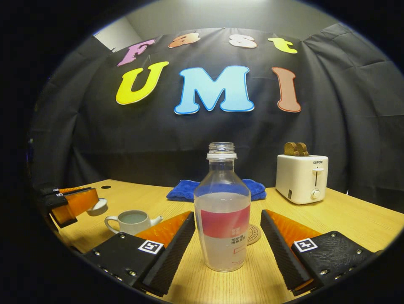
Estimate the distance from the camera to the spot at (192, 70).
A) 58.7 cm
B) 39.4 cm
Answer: A)
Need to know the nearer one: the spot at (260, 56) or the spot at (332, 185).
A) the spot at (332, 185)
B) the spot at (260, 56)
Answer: A)
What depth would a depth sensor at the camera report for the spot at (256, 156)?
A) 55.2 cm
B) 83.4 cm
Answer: A)
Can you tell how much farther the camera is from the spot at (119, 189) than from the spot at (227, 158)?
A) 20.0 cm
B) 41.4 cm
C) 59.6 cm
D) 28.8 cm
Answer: B)
